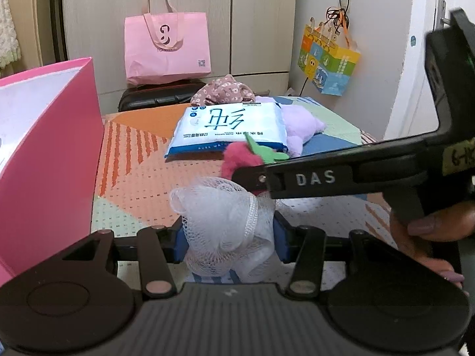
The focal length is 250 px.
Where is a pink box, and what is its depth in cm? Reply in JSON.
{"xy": [31, 153], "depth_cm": 9.4}
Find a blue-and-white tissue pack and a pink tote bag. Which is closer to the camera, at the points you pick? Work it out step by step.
Blue-and-white tissue pack: at (209, 128), depth ≈ 25.8 cm
Pink tote bag: at (166, 48), depth ≈ 80.7 cm
Comparison: 25.8 < 80.7
Closer to the camera: blue-and-white tissue pack
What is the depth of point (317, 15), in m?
0.917
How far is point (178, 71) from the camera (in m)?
0.835
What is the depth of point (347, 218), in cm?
20.1
